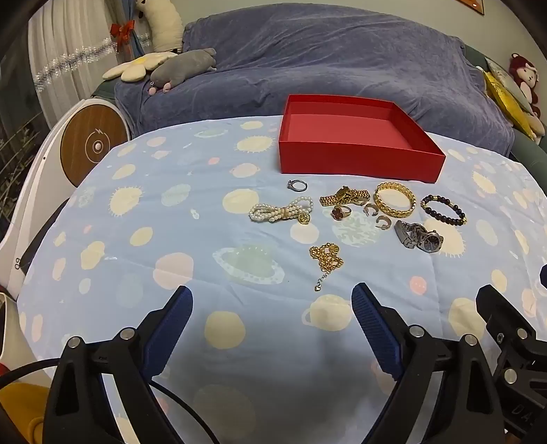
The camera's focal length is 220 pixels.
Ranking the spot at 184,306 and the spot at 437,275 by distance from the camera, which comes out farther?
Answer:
I'd go with the spot at 437,275.
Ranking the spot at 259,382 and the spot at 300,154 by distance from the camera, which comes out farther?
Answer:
I'd go with the spot at 300,154.
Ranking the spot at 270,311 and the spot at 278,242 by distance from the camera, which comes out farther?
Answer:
I'd go with the spot at 278,242.
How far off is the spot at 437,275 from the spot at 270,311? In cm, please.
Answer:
Estimated: 16.8 cm.
